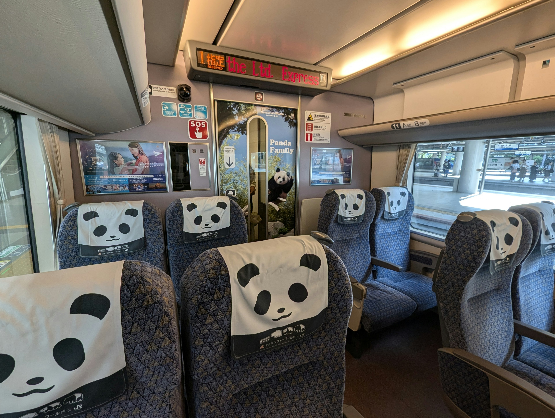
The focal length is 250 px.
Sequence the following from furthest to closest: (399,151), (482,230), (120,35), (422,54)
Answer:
(399,151) → (422,54) → (482,230) → (120,35)

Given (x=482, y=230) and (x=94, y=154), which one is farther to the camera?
(x=94, y=154)

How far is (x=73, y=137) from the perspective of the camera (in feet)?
8.55

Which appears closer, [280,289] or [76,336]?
[76,336]

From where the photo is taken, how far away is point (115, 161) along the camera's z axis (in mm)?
2801

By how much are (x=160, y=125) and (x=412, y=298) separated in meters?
3.37

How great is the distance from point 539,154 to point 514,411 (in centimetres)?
254

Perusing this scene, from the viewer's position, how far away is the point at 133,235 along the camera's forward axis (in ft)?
6.60

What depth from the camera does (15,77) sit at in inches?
41.1

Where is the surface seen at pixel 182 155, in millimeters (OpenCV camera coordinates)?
(-1174, -665, 3059)

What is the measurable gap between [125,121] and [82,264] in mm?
1300

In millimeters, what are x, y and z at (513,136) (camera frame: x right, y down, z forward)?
(2281, -703, 2379)

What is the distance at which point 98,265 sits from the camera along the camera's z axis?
0.69 metres

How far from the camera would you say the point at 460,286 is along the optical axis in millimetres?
1415

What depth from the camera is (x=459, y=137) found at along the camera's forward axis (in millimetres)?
2764

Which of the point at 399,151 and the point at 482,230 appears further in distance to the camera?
the point at 399,151

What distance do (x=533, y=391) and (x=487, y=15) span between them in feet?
8.02

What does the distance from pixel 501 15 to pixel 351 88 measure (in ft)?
6.52

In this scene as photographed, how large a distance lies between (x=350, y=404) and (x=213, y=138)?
3.04 m

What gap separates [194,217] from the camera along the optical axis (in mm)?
2271

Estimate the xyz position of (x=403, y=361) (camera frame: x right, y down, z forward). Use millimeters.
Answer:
(1198, 1449, 2340)

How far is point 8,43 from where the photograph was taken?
747 mm

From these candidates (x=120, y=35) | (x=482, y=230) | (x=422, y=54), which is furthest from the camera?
(x=422, y=54)
